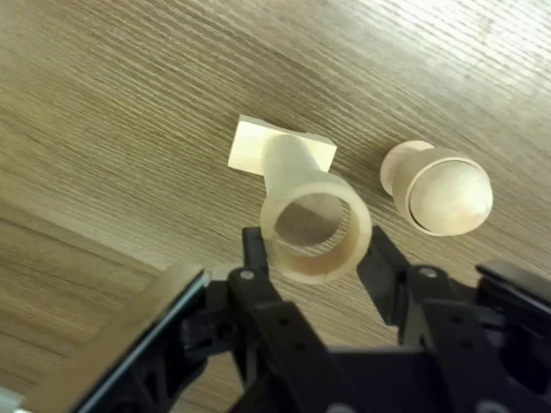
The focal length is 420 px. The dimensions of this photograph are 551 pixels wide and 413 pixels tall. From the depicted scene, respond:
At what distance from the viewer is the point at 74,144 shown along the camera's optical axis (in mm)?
280

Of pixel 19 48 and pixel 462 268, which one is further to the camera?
pixel 462 268

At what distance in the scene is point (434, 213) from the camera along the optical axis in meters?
0.23

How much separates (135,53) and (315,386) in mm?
245

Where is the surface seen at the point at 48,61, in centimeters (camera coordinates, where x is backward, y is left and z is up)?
(-26.0, 14.5, 9.3)

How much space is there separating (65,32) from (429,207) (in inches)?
9.48

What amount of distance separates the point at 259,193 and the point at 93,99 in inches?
4.99

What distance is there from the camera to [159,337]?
0.336 ft

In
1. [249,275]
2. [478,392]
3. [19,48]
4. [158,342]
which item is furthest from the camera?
[19,48]

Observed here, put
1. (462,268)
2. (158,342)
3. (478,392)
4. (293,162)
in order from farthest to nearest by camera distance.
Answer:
(462,268), (293,162), (158,342), (478,392)

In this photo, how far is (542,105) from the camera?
284 millimetres

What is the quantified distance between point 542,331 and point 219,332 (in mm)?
87

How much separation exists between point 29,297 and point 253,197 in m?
0.20

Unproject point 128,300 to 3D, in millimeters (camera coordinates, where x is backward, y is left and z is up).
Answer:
(-324, 116, -74)

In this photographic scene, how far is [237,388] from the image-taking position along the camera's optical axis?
1.174 feet

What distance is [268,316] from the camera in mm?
100

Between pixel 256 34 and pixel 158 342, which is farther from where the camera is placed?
pixel 256 34

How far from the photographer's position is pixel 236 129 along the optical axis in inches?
10.28

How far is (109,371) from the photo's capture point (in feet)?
0.28

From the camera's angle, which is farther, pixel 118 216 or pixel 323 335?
pixel 323 335

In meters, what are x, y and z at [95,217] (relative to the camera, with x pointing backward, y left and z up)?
(-0.299, 0.131, -0.008)

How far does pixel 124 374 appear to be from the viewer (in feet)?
0.29
